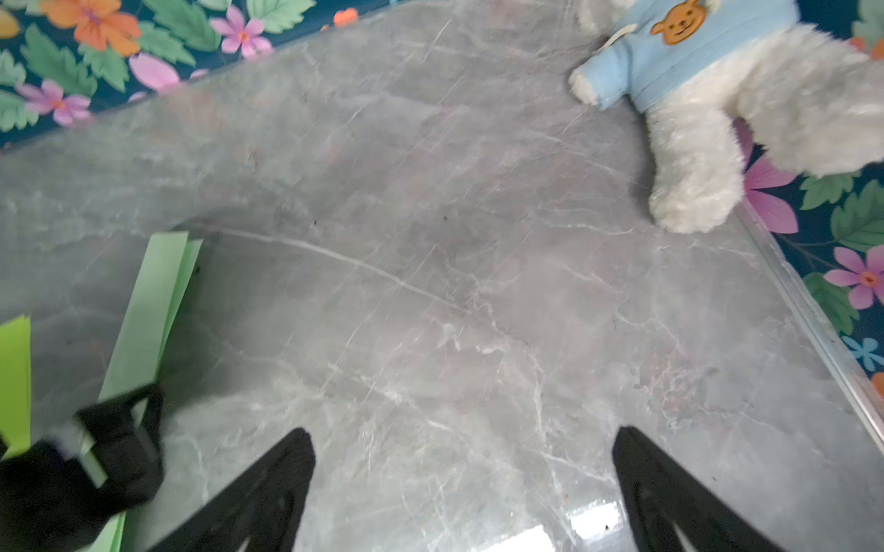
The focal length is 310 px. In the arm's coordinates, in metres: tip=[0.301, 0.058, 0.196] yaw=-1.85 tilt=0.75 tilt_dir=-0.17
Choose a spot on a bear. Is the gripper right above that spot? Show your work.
Bear: at (717, 119)
Going straight down, the gripper lands at: (478, 394)
Offset right in the image ≈ 0.220 m
Offset up in the image ≈ 0.225 m
Image right, in the arm's axes = (cos(yaw), sin(yaw)) = (cos(-1.85), sin(-1.85)) = (-0.276, -0.961)
Image up, in the arm's axes = (-sin(yaw), cos(yaw)) = (0.961, -0.276)
Move = offset right × image right + offset up × image up = 0.220 × (-0.276, -0.961) + 0.225 × (0.961, -0.276) = (0.156, -0.274) m
Goal = tip + move = (0.301, 0.058) + (0.156, -0.274) = (0.457, -0.216) m
Length of the move = √(0.156² + (-0.274)²) = 0.315 m
Lined up (within 0.02 m)? 0.315 ≥ 0.02, so no
